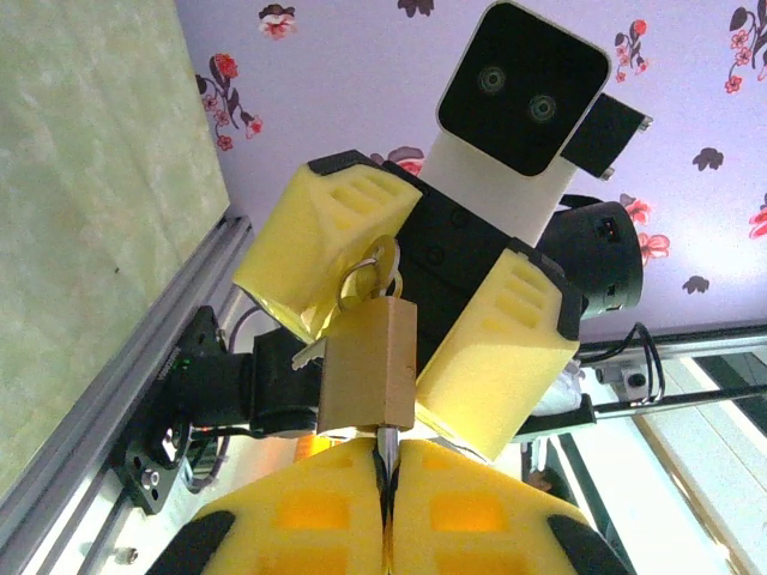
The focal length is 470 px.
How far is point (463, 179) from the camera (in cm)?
15.9
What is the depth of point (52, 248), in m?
0.284
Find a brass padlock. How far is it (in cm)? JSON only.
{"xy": [368, 368], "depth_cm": 8.4}
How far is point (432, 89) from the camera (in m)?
0.603
